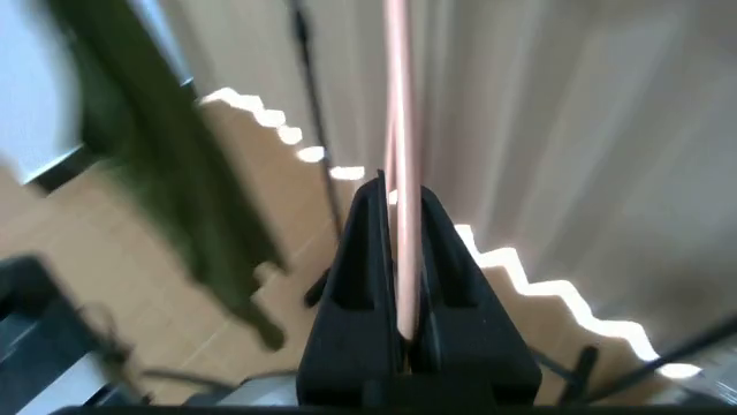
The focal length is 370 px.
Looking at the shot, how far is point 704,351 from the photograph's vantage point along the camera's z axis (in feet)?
2.19

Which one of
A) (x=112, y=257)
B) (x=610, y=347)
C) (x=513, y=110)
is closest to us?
(x=513, y=110)

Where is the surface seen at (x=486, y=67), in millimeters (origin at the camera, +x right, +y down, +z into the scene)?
(232, -278, 729)

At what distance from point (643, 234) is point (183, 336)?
128.5cm

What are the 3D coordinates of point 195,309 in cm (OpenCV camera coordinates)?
(-56.8, 32.8, 122.6)

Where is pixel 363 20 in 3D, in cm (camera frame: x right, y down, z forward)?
(-0.9, -40.9, 80.4)

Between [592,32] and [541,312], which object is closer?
[592,32]

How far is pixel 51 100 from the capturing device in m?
1.50

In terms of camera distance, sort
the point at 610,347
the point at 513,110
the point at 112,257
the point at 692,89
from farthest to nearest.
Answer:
the point at 112,257
the point at 610,347
the point at 513,110
the point at 692,89

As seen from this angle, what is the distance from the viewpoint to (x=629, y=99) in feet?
2.06

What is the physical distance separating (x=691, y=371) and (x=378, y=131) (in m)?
0.89

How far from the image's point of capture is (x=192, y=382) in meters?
1.09

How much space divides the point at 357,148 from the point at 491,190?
0.47 m

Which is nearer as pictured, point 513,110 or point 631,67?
point 631,67

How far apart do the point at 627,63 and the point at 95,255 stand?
170.9cm

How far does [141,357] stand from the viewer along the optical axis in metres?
1.16

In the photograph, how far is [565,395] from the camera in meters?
0.92

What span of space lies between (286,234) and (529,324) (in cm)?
82.8

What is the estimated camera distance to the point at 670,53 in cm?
54.6

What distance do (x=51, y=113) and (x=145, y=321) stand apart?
1.00 meters

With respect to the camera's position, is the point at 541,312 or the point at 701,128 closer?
the point at 701,128

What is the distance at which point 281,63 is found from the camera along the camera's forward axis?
111.8cm

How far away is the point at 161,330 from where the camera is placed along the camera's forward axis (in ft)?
3.94
